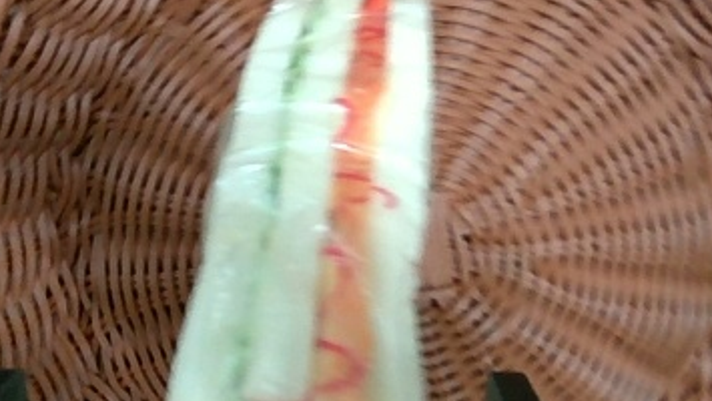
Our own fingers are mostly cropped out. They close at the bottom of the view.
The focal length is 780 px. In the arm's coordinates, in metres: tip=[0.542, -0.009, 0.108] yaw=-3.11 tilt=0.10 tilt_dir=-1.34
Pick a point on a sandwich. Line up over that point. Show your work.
Sandwich: pixel (315, 265)
Going straight down, the gripper lands at: (262, 383)
Gap right in the image ≈ 0.012 m
Gap up in the image ≈ 0.025 m
Image right, in the arm's axes = (cos(yaw), sin(yaw)) = (cos(-3.11), sin(-3.11)) = (-1.000, -0.032)
Image up, in the arm's axes = (-sin(yaw), cos(yaw)) = (0.032, -1.000)
Move = gap right × image right + gap up × image up = 0.012 × (-1.000, -0.032) + 0.025 × (0.032, -1.000) = (-0.011, -0.025) m
Goal = tip + move = (0.542, -0.009) + (-0.011, -0.025) = (0.531, -0.034) m
Distance to move = √((-0.011)² + (-0.025)²) = 0.027 m
Lined up already (within 0.02 m)? 0.027 ≥ 0.02, so no
